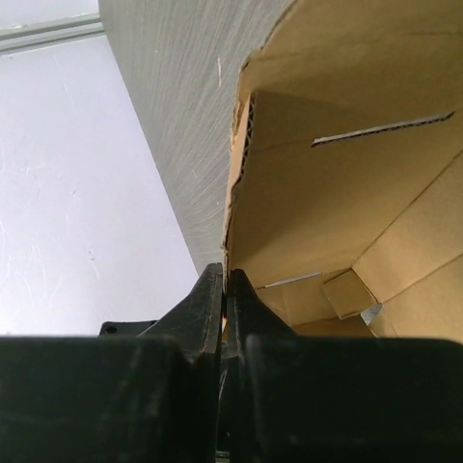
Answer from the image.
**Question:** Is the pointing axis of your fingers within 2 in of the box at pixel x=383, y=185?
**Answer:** no

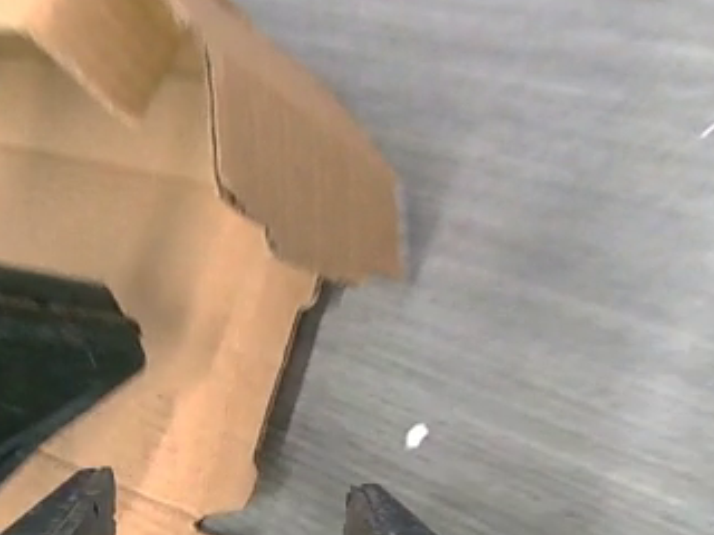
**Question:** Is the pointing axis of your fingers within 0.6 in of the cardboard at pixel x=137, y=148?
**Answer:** no

